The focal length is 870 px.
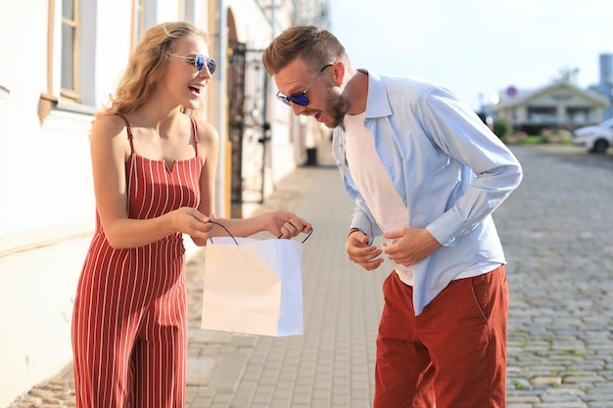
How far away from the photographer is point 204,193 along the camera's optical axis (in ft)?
10.6

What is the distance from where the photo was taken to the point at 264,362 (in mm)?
6355

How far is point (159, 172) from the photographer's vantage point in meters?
2.95

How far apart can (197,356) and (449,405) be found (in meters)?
3.80

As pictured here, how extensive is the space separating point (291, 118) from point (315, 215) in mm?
14660

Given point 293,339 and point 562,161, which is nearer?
point 293,339

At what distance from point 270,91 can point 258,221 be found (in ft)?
67.0

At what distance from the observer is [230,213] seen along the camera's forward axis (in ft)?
48.3

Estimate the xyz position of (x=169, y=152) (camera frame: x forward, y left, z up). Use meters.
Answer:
(3.02, 0.48, 0.18)

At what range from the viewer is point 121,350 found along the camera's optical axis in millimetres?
2938

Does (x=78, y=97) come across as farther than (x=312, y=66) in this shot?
Yes

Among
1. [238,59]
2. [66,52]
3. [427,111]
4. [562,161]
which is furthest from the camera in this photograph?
[562,161]

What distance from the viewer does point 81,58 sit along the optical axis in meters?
6.98

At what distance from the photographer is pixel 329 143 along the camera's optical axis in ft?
186

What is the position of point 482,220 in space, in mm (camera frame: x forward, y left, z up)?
(2893, -588, -56)

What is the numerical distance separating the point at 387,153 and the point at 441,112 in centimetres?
23

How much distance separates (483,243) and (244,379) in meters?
3.31

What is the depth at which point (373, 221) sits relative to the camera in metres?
3.26

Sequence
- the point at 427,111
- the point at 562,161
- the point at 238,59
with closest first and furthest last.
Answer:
the point at 427,111 < the point at 238,59 < the point at 562,161

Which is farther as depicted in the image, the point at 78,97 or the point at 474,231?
the point at 78,97

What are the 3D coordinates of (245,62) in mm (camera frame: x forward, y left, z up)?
(14875, 1052, 2441)

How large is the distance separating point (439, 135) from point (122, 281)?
3.84ft

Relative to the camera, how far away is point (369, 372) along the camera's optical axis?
607 cm
